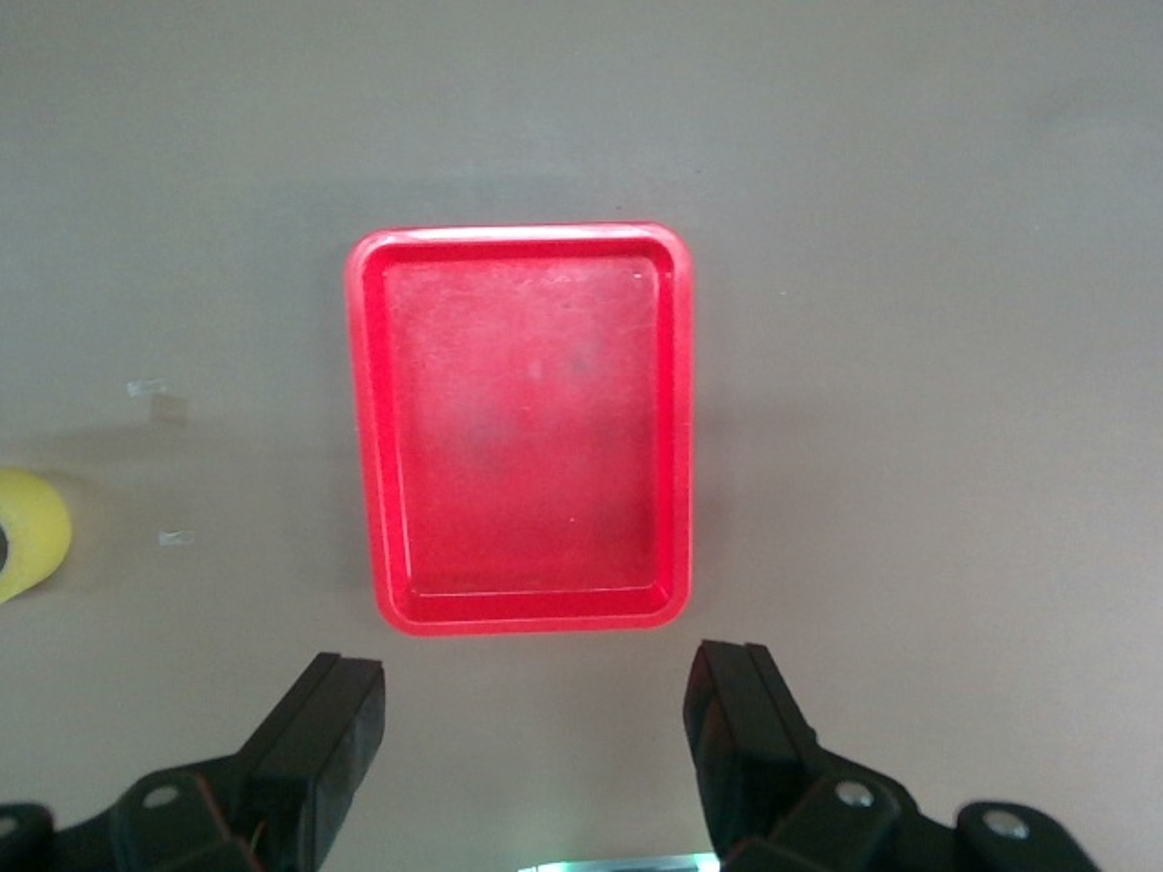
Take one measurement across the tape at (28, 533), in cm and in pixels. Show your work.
Actual size: about 9.0 cm
Edge pixels: (36, 475), (36, 584)
Size in pixels = 584 - 475 = 109 px
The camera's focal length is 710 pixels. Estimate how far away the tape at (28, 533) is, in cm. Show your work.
Distance = focal length * actual size / size in pixels = 710 * 9.0 / 109 = 58.6 cm
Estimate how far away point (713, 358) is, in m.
0.58
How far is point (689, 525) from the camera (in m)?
0.59
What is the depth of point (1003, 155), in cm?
55.3
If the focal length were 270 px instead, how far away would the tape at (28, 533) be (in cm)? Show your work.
Distance = focal length * actual size / size in pixels = 270 * 9.0 / 109 = 22.3 cm
